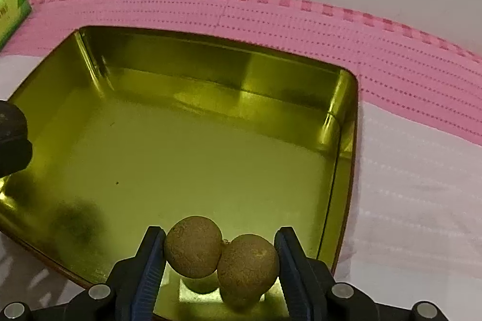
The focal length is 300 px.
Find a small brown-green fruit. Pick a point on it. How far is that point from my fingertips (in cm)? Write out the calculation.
Where the fingertips would meet: at (221, 240), depth ≈ 12.9 cm
Small brown-green fruit: at (193, 241), depth ≈ 10.8 cm
Ahead = object depth - fingertip depth = 10.8 - 12.9 = -2.1 cm
Right of the fingertips ≈ -1.1 cm
Down from the fingertips ≈ -0.6 cm
Straight-line distance = sqrt(ahead^2 + right^2 + down^2) = sqrt((-2.1)^2 + (-1.1)^2 + (-0.6)^2) = 2.4 cm
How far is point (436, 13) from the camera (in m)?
0.258
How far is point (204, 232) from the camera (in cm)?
11.1
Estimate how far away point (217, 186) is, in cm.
19.4
